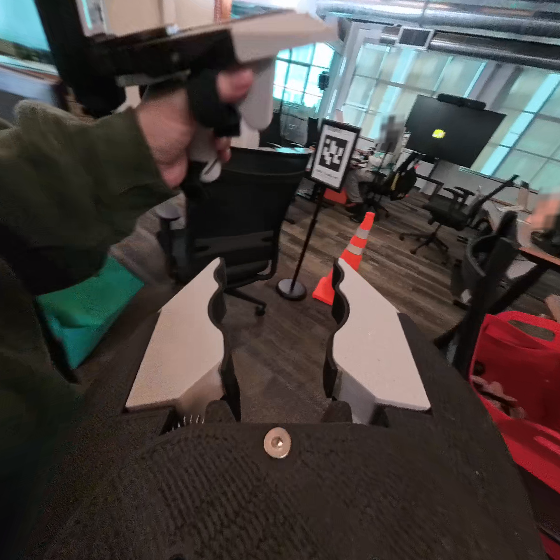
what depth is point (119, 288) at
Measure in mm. 1200 mm from the camera.
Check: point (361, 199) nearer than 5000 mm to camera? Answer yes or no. Yes
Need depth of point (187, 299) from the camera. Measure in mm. Looks like 99 mm.
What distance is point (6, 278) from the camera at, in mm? 196 mm.
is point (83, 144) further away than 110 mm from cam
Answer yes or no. Yes
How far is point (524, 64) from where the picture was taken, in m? The camera is 4.491 m from point (524, 64).
